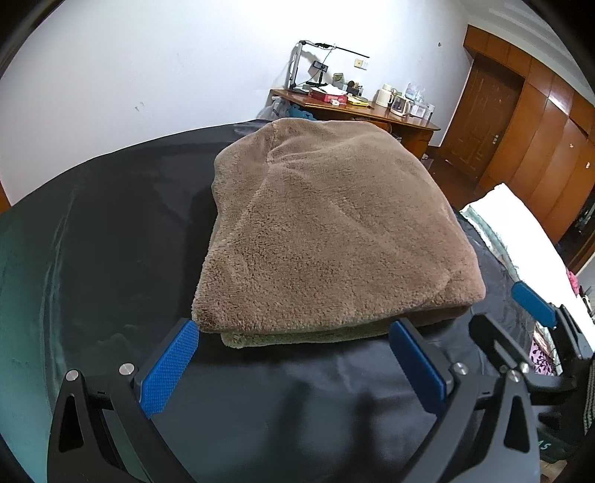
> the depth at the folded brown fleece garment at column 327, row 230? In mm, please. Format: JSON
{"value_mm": 139}
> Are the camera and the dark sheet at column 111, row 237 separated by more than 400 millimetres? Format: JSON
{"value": false}
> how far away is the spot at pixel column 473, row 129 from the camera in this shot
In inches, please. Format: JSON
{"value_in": 85.3}
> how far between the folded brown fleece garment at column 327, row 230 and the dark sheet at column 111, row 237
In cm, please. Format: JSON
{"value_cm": 25.3}
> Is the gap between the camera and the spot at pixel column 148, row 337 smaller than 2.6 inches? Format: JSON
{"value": false}
